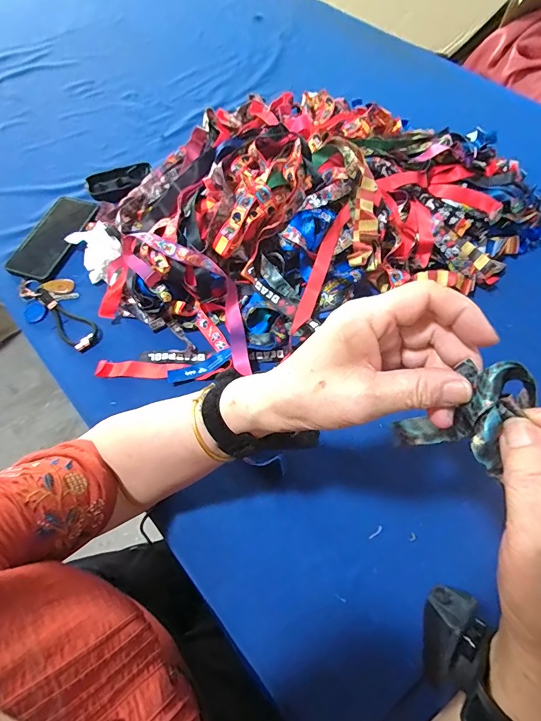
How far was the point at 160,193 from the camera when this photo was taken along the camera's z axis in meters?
0.552

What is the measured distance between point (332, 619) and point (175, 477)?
21.0 centimetres

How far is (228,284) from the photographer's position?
0.509 metres

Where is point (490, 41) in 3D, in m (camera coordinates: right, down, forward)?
(0.691, -1.000, 1.182)

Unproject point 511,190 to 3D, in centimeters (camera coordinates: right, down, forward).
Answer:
(33.8, -23.9, 53.0)

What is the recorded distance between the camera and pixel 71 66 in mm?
849

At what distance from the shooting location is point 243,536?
0.405m

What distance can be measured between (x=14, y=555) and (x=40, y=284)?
0.422m

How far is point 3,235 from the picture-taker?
2.015 ft

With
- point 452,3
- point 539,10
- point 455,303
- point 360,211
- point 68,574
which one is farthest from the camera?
point 452,3

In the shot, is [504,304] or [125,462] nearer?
[125,462]

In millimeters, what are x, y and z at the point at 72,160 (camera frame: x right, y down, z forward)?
(-364, -366, 692)

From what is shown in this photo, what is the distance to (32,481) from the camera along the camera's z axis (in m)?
0.291

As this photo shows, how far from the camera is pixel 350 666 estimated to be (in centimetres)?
34.8

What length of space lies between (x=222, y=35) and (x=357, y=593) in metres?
1.182

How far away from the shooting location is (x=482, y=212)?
1.757ft

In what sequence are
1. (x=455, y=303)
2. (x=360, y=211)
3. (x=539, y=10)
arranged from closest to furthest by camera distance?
1. (x=455, y=303)
2. (x=360, y=211)
3. (x=539, y=10)

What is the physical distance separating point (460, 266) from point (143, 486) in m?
0.497

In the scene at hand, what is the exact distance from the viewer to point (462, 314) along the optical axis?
0.214 m

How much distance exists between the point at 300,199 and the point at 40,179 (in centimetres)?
49.1

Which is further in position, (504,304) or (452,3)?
(452,3)

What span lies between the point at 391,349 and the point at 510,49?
4.925 ft

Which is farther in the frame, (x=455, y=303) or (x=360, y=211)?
(x=360, y=211)
